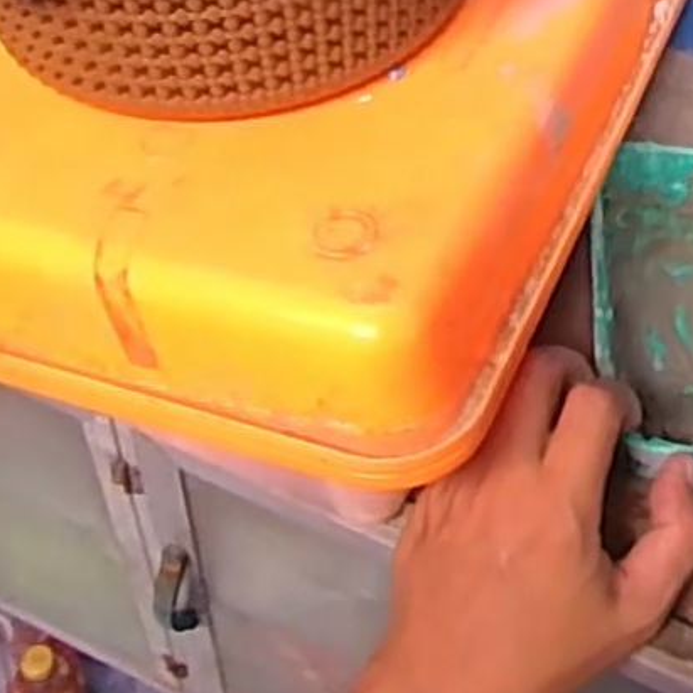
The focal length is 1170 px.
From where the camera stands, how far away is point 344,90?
414mm

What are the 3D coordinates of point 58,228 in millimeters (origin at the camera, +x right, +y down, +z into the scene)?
(-96, -39, 389)

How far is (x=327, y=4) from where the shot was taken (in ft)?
1.25

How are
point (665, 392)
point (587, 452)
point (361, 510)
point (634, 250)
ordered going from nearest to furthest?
point (587, 452) < point (361, 510) < point (665, 392) < point (634, 250)

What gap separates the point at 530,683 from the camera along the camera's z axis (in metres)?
0.41

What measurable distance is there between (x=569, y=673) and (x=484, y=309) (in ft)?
0.44

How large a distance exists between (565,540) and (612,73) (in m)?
0.19

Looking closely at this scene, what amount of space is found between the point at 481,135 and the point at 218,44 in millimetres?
94

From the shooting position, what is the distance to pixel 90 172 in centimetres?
40.2

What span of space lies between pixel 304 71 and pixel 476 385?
123 millimetres

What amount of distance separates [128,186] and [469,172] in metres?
0.12

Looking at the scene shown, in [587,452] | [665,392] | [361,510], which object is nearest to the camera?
[587,452]

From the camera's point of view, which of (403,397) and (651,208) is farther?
(651,208)

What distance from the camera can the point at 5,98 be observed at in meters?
0.45

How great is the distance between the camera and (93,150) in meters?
0.41

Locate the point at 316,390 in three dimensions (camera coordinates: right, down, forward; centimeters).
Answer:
(-0.9, 1.3, 36.1)

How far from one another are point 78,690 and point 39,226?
81.4 cm

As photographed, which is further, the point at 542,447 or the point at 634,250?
the point at 634,250

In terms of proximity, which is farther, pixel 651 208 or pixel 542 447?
pixel 651 208

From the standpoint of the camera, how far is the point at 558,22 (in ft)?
1.43

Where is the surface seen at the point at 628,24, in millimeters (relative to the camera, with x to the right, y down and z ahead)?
(119, -136, 485)

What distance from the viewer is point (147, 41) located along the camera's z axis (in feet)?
1.26

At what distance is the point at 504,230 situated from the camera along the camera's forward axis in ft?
1.27
